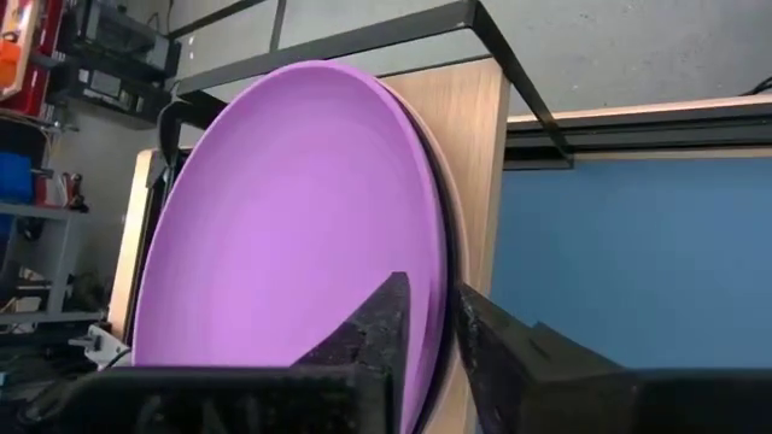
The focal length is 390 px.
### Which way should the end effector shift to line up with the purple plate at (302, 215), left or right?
left

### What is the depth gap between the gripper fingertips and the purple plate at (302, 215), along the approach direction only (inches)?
3.4 in

